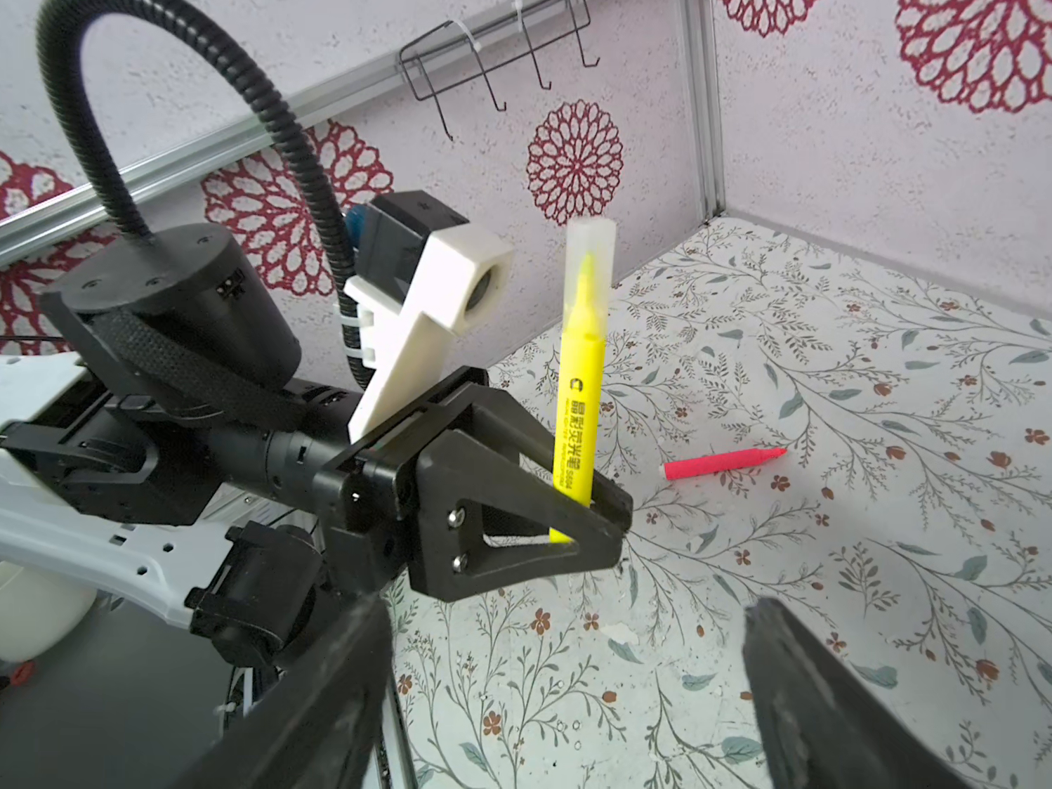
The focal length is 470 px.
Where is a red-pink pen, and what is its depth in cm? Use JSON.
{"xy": [724, 463], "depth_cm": 46.3}
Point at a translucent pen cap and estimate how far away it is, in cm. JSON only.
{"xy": [590, 252], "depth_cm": 14.9}
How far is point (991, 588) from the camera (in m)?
0.34
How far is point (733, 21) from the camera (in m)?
0.67
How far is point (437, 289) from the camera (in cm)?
16.1
